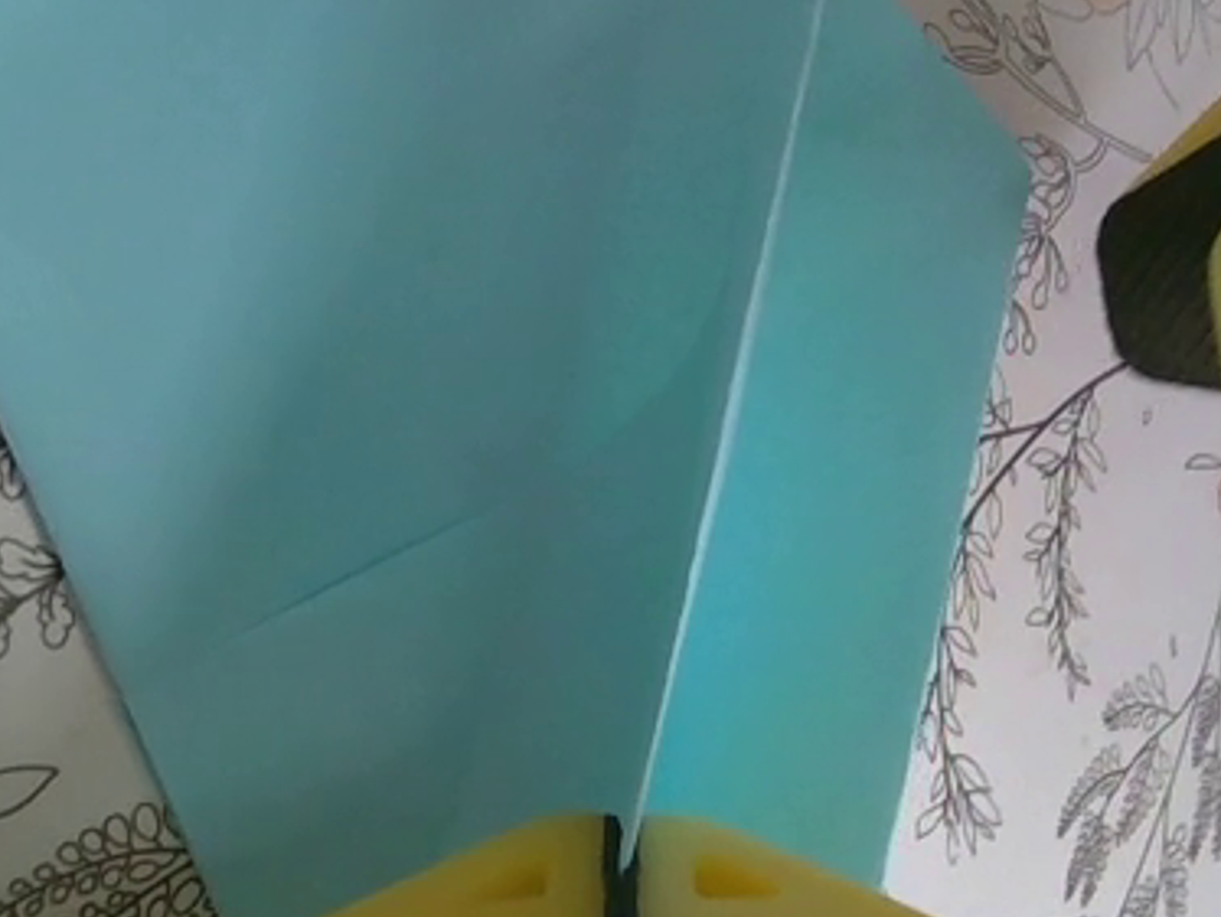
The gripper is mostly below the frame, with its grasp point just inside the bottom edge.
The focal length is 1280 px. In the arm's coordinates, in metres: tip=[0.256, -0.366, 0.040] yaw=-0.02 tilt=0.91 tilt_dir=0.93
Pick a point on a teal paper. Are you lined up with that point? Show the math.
Teal paper: at (318, 1)
Going straight down, the gripper lands at: (459, 855)
Error right in the image ≈ -0.018 m
Error up in the image ≈ 0.077 m
Image right, in the arm's axes = (cos(yaw), sin(yaw)) = (cos(-0.02), sin(-0.02)) = (1.000, -0.020)
Image up, in the arm's axes = (-sin(yaw), cos(yaw)) = (0.020, 1.000)
Move = error right · image right + error up · image up = -0.018 · (1.000, -0.020) + 0.077 · (0.020, 1.000) = (-0.016, 0.077) m
New position = tip + move = (0.256, -0.366) + (-0.016, 0.077) = (0.240, -0.289) m
Distance to move = √((-0.016)² + 0.077²) = 0.079 m
Lined up (within 0.02 m)? 0.079 ≥ 0.02, so no
